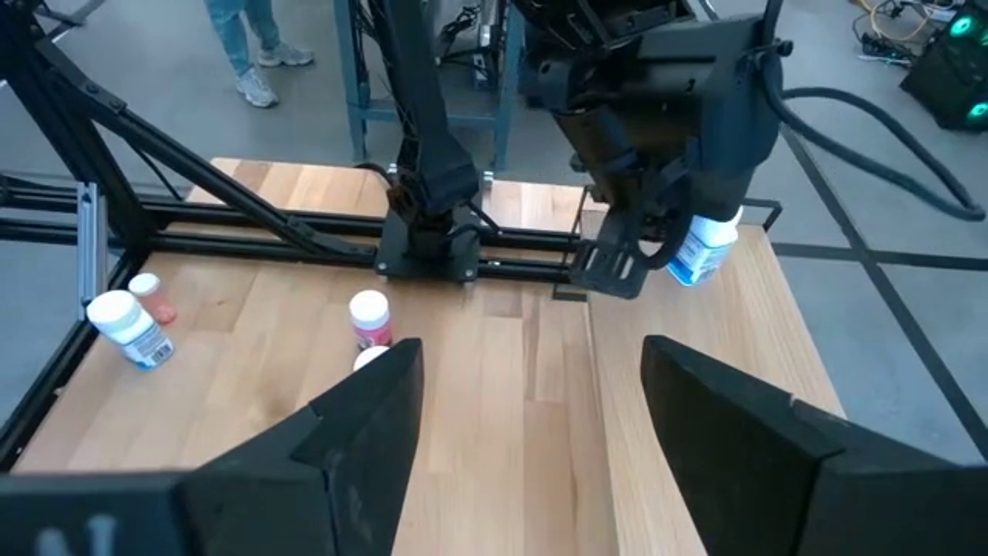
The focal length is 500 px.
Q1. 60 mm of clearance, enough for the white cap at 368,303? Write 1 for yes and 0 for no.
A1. 1

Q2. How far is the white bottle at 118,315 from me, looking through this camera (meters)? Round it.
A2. 0.47 m.

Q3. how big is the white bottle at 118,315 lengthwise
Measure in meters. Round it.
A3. 0.09 m.

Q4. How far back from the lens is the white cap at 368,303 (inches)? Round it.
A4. 20 in.

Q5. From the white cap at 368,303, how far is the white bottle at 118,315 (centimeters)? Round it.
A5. 23 cm.

